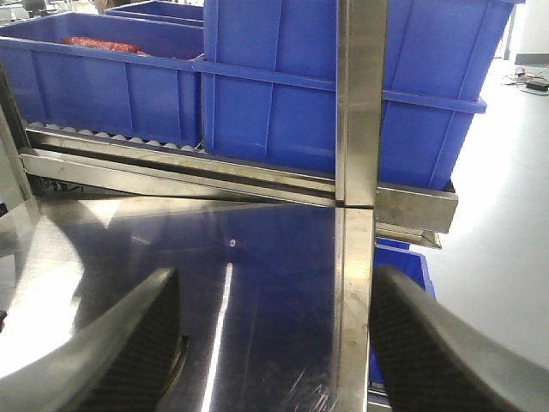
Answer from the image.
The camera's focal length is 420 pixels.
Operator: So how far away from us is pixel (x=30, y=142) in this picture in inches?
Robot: 31.6 inches.
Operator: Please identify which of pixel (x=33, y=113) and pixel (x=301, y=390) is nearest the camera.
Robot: Pixel (x=301, y=390).
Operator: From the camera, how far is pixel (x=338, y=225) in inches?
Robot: 24.7 inches.
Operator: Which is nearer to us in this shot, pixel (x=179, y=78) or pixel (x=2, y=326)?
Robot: Pixel (x=2, y=326).
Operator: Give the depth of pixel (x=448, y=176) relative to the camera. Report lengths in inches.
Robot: 28.0 inches.
